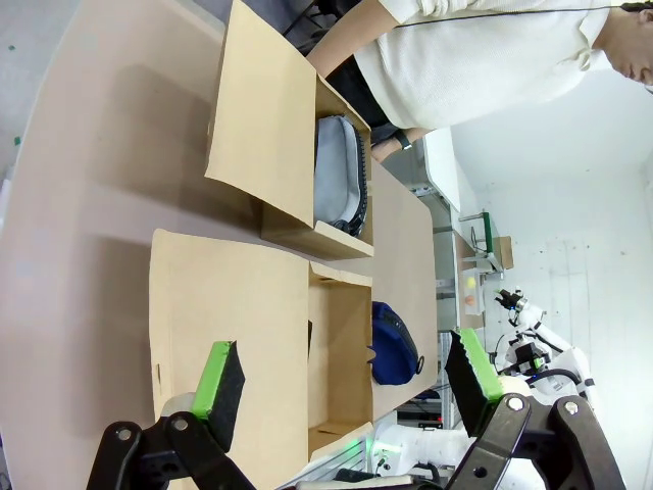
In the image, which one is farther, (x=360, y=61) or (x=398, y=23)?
(x=360, y=61)

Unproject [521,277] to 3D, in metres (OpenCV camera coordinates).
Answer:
(1.821, 0.250, 3.116)

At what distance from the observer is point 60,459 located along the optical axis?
0.734 feet

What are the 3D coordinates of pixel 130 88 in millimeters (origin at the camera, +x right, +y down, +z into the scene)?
(-208, -172, 328)

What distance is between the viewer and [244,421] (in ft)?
1.01

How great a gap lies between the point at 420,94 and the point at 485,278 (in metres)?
2.26

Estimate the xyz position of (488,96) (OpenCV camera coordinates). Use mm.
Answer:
(363, -345, 727)

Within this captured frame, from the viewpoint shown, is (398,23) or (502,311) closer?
(398,23)

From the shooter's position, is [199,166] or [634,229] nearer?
[199,166]

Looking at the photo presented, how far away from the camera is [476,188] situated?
3.44 metres

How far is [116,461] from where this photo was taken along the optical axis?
0.07 m

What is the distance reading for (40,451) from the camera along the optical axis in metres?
0.21

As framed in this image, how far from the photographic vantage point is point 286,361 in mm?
374

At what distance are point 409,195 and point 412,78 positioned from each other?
40.0 centimetres

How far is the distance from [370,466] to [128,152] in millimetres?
1023

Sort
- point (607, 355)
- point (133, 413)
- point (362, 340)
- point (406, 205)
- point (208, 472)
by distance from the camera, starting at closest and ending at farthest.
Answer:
point (208, 472) < point (133, 413) < point (362, 340) < point (406, 205) < point (607, 355)

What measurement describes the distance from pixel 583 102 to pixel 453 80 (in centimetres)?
222.6

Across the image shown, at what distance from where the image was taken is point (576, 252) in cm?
285.8

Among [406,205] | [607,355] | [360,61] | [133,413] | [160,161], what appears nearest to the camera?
[133,413]

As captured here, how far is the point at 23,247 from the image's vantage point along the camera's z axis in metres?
0.23

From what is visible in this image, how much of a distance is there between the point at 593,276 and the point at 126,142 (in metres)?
3.57

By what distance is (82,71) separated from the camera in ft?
0.91

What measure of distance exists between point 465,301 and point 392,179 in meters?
1.37
